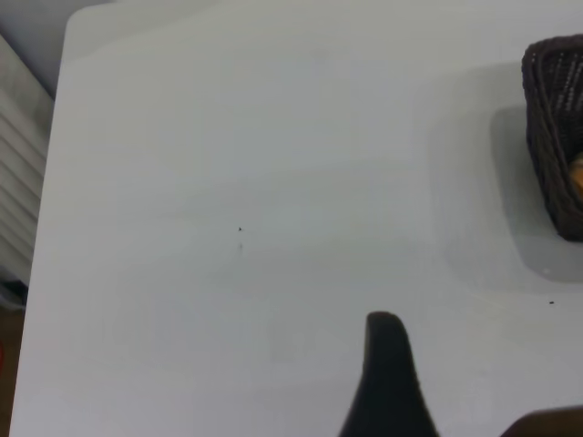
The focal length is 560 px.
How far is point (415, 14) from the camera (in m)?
0.672
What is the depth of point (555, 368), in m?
0.468
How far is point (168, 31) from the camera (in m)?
0.705
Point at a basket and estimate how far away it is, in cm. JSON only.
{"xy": [557, 137], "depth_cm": 45.9}
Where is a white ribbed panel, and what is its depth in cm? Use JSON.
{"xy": [18, 174], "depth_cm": 107.8}
